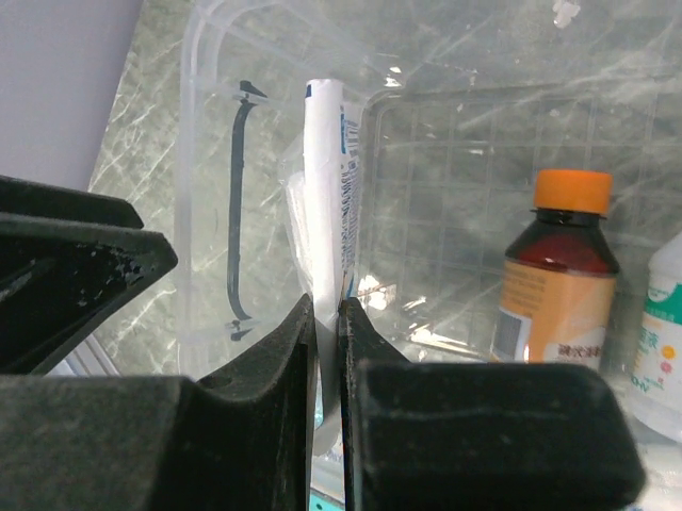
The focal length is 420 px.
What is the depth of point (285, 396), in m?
0.081
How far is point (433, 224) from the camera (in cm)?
23.6
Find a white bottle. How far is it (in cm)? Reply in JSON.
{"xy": [656, 375], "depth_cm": 14.9}
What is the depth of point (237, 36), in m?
0.305
